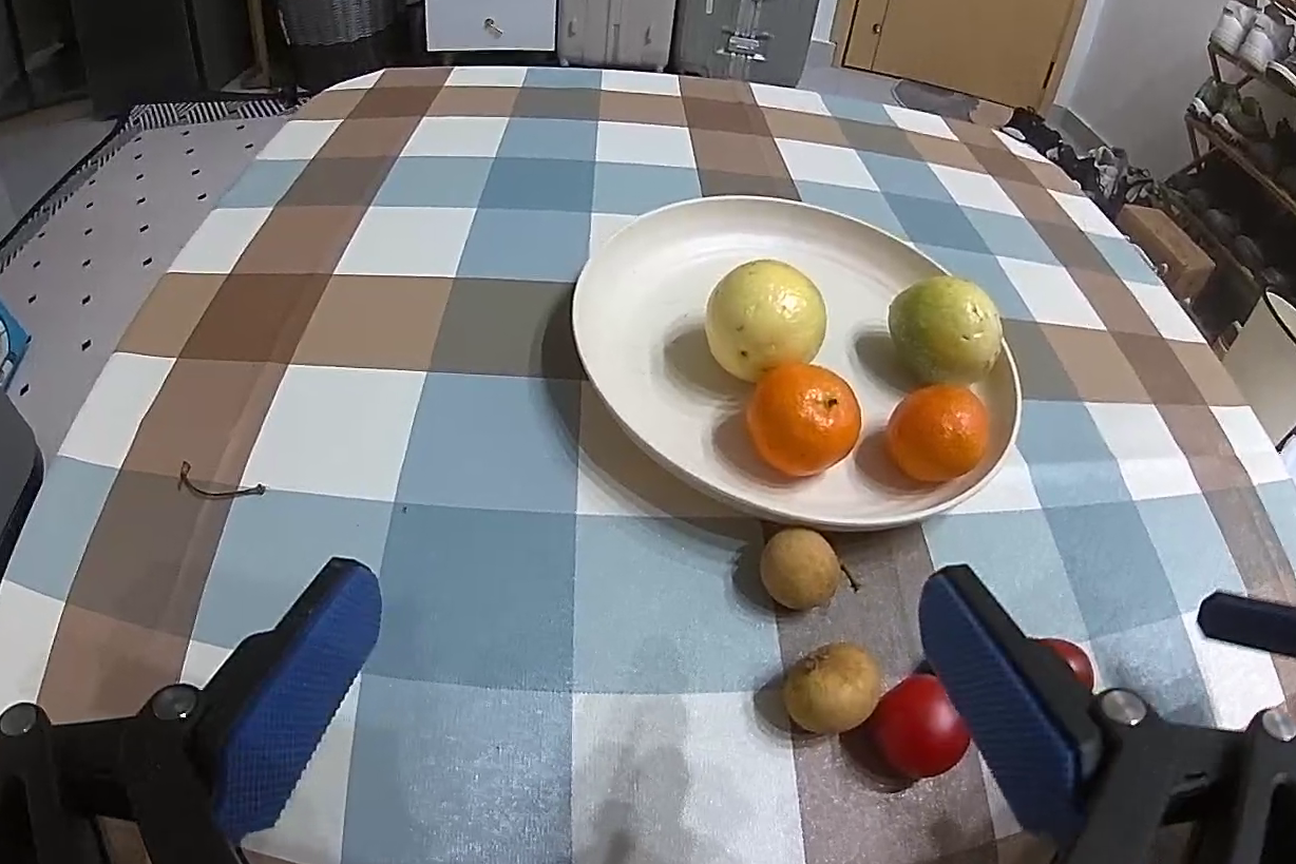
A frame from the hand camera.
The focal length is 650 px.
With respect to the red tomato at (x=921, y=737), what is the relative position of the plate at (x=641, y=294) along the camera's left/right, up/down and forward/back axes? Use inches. Left: 3.2 in, up: 5.5 in, forward: 5.8 in.
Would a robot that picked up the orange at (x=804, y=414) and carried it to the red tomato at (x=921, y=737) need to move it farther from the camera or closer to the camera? Closer.
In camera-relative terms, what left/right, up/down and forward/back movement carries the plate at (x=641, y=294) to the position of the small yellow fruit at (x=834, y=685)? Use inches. Right: 2.2 in, down: 4.9 in, back: 5.4 in.
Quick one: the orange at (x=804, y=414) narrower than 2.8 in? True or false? True.
